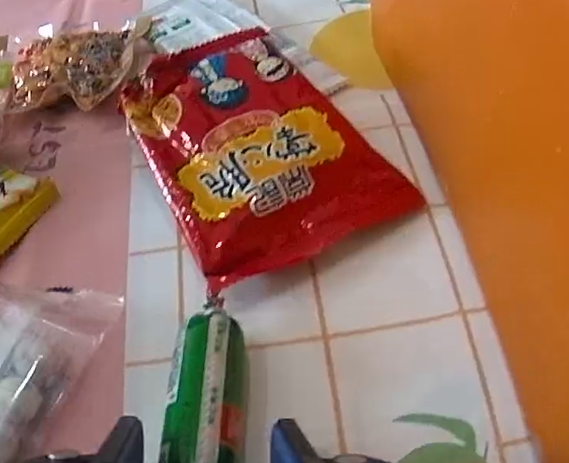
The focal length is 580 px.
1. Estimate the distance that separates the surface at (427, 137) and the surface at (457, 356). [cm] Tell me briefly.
The surface at (457, 356) lies at a distance from the surface at (427, 137) of about 9.6 cm.
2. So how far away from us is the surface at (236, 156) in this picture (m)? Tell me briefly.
Relative to the camera, the surface at (236, 156) sits at a depth of 0.221 m.
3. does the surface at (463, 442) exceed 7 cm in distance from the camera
Yes.
